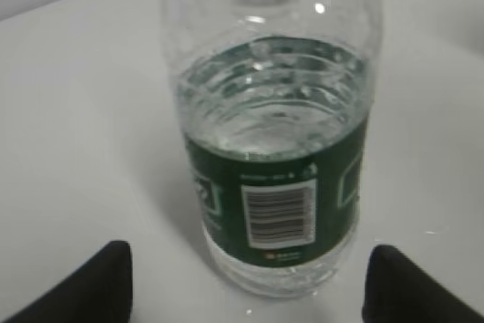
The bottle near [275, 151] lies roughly 3.5 cm from the fingertips.
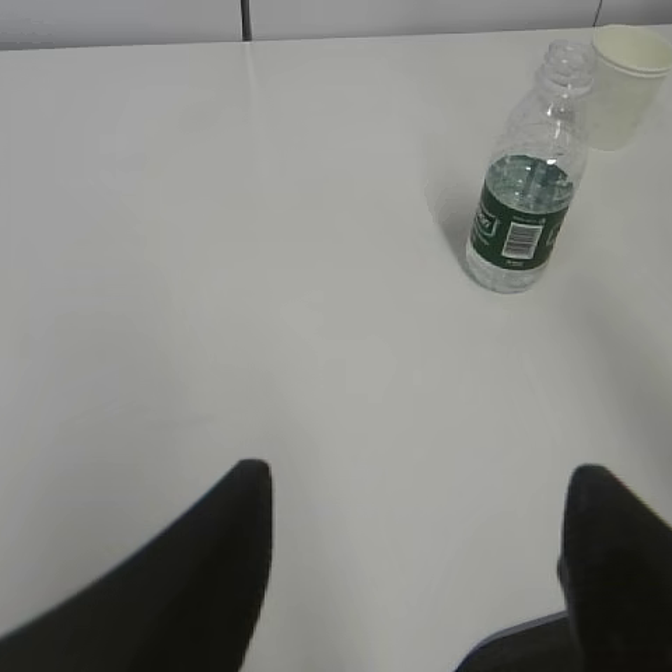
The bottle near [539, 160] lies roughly 30.1 cm from the fingertips.
